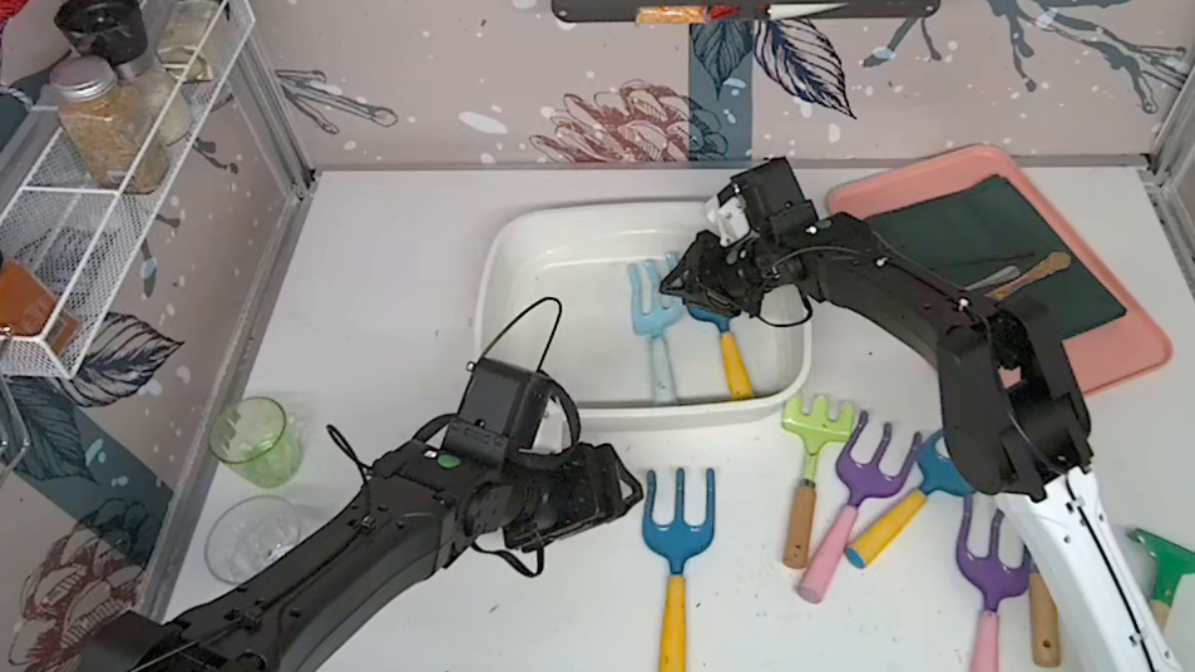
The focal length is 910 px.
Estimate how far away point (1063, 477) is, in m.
0.659
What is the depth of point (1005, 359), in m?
0.711
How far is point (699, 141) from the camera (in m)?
1.258
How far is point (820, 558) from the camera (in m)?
0.879
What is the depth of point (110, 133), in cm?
73.2
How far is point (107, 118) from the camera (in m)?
0.724
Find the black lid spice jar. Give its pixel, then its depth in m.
(108, 25), 0.745 m
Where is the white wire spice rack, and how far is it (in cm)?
(31, 288), 64.7 cm
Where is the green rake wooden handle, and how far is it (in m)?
(815, 428), 0.977 m
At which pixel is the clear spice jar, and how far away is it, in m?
(191, 34), 0.866 m
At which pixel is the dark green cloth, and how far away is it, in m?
(989, 218), 1.164 m
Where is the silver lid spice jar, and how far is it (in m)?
(108, 126), 0.728 m
